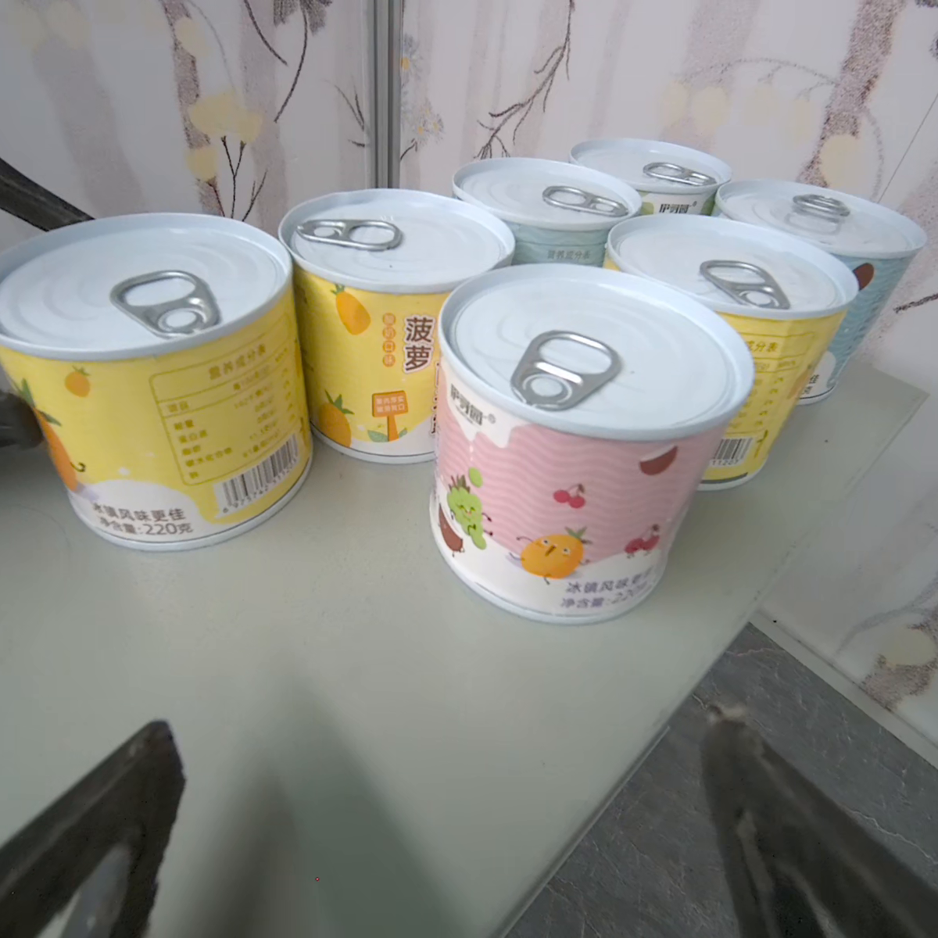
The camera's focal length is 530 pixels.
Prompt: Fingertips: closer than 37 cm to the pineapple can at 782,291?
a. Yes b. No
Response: a.

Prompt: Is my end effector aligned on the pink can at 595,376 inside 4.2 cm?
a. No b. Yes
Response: a.

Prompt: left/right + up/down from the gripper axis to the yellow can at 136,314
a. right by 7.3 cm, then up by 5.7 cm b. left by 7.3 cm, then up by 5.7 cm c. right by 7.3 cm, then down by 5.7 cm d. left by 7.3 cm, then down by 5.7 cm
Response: b.

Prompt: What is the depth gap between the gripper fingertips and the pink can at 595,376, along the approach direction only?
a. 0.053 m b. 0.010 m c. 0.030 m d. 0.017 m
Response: a.

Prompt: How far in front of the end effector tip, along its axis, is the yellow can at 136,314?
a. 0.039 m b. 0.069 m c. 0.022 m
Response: b.

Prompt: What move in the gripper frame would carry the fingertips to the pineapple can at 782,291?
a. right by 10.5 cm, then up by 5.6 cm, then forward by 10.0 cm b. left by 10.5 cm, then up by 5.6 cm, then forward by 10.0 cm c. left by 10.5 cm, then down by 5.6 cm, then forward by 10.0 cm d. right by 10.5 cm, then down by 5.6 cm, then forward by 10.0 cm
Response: a.

